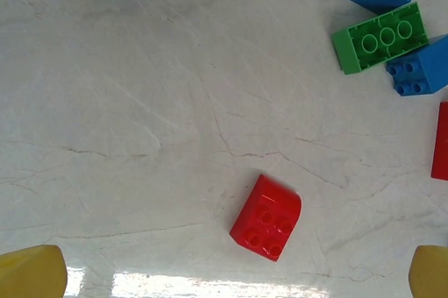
Operator: If columns are counted from the image's right edge, is the green brick @ <389, 36>'s column number minus the red lego @ <262, 229>'s negative or positive?
[A] positive
[B] negative
Robot: B
Operator: Project the centers of the red lego @ <262, 229> and the green brick @ <389, 36> onto the image's horizontal axis. Which end of the resulting interval, right or left, comes from the green brick @ <389, 36>?
[A] right
[B] left
Robot: A
Operator: If y coordinates were measured upward from the bottom edge of the photo, which of the red lego @ <262, 229> or the green brick @ <389, 36> would have the larger y?
[A] the red lego
[B] the green brick
Robot: B
